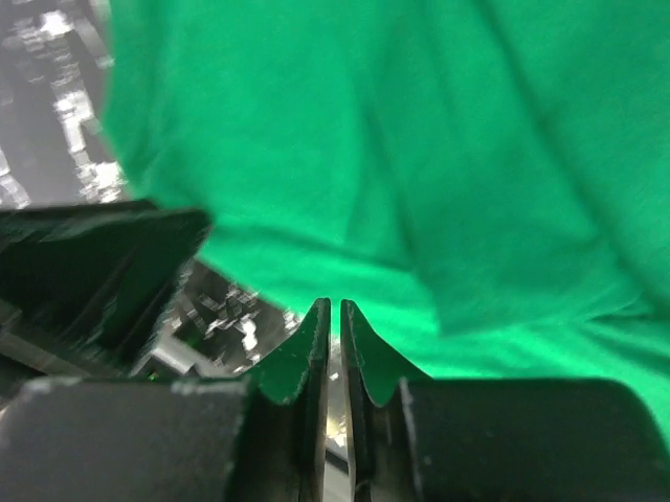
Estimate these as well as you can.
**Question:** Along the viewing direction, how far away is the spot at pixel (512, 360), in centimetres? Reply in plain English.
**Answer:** It's roughly 16.4 cm from the lens.

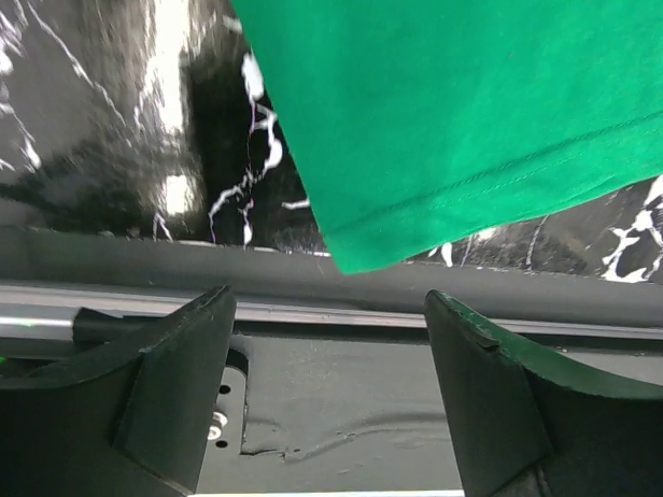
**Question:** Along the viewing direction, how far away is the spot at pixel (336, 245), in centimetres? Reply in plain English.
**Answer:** It's roughly 15.9 cm from the lens.

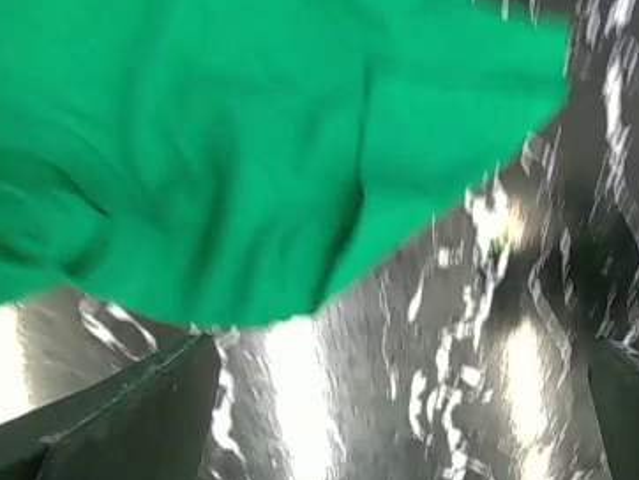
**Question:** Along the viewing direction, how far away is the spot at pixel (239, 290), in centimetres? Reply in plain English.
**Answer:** It's roughly 34.0 cm from the lens.

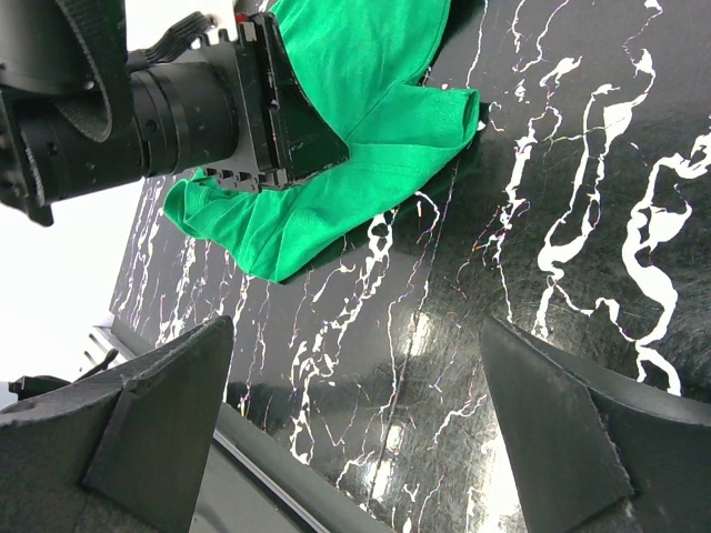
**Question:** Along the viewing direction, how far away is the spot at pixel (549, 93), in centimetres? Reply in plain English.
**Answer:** It's roughly 24.8 cm from the lens.

